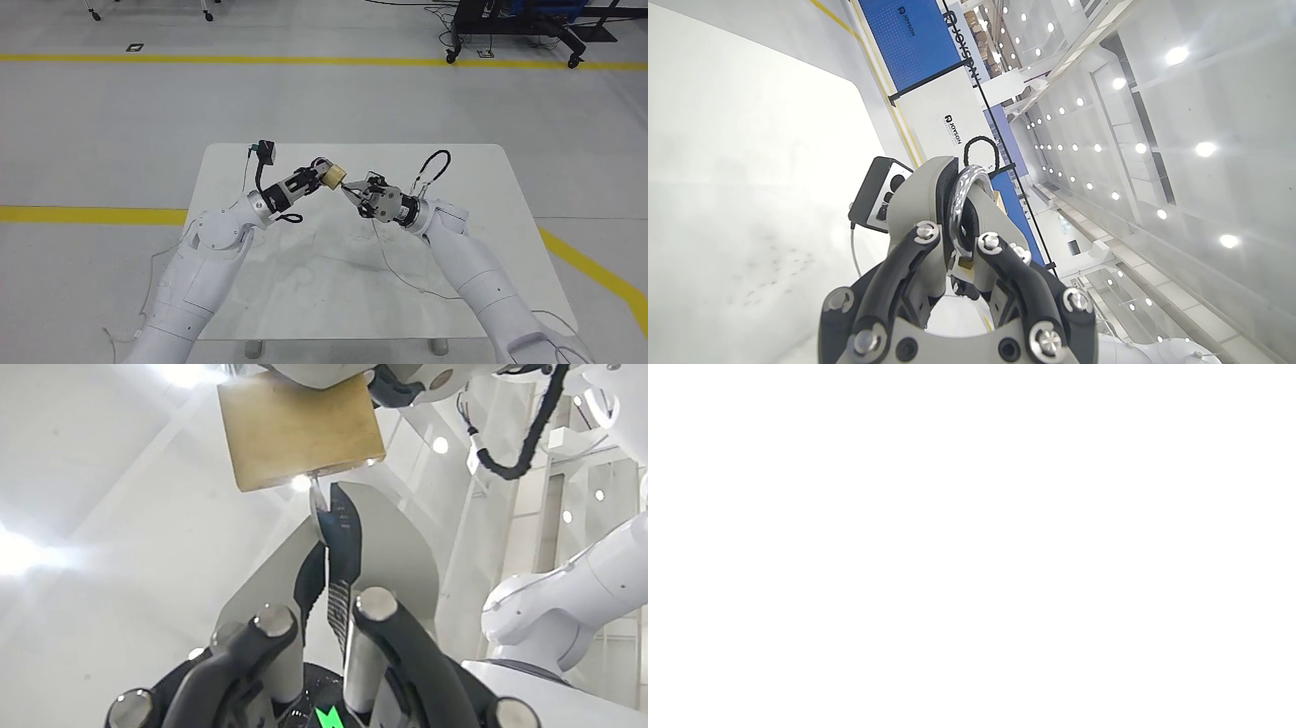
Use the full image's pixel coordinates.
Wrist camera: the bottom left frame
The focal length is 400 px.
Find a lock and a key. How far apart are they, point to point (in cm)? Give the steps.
Lock: pixel (299, 439), depth ~ 13.3 cm
Key: pixel (320, 505), depth ~ 13.9 cm
Gap across the image ~ 2.3 cm
Depth gap = 13.9 - 13.3 = 0.6 cm
Straight-line distance = sqrt(gap across the image**2 + depth gap**2) = sqrt(2.3**2 + 0.6**2) = 2.4 cm
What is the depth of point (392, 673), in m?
0.091
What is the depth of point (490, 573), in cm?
524.1
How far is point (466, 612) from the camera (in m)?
4.517
